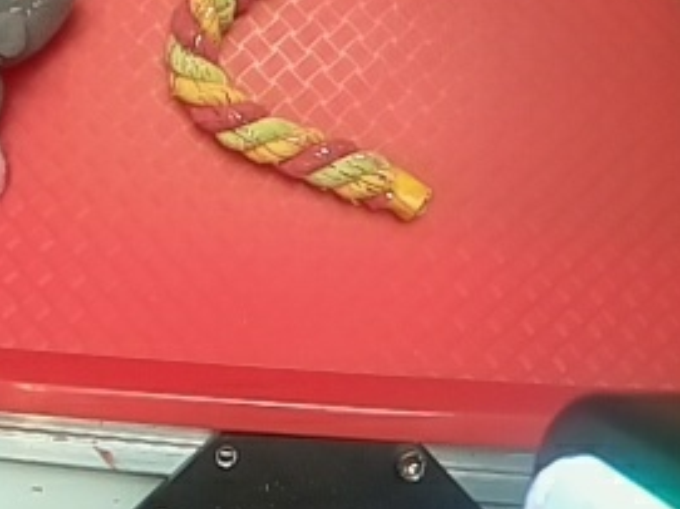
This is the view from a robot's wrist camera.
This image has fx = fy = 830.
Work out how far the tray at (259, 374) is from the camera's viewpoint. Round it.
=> Maybe 11 inches.
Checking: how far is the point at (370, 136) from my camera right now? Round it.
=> Around 11 inches.
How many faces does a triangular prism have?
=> Five faces
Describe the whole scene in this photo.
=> A twisted rope-like object in red, yellow and green lies on a red surface with a woven texture. Part of a grey object shows at the upper left. Along the bottom are a metal edge, a black plate with two screws, and a dark rounded part with a bright white and teal area.
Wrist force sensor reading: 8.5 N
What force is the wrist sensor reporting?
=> The wrist sensor is reporting 8.5 N.
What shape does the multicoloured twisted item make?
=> A curved hook
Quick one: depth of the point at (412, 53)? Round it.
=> About 11 inches from the camera.
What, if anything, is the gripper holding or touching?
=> Nothing can be seen being held or touched by the gripper.
